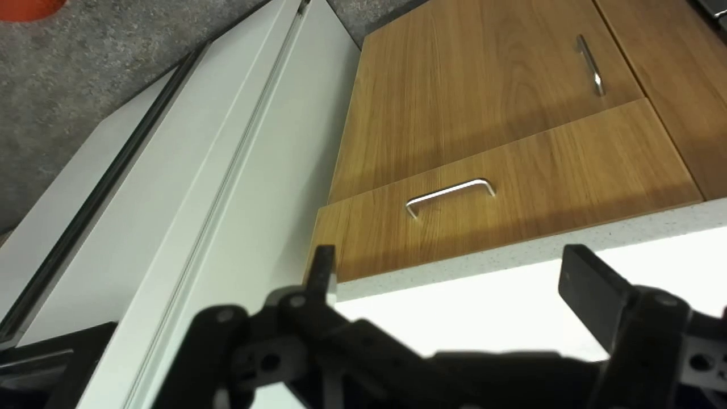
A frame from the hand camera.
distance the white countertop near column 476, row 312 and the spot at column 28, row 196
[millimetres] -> The distance is about 2065 mm.
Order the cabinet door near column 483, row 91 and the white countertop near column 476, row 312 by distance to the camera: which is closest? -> the white countertop
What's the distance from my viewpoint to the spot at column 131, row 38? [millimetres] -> Around 1275 mm.
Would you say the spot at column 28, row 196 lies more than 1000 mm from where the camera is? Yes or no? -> yes
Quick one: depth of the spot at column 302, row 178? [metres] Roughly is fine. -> Somewhere near 0.80 m.
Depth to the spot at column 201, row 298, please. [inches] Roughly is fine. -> 21 in from the camera.
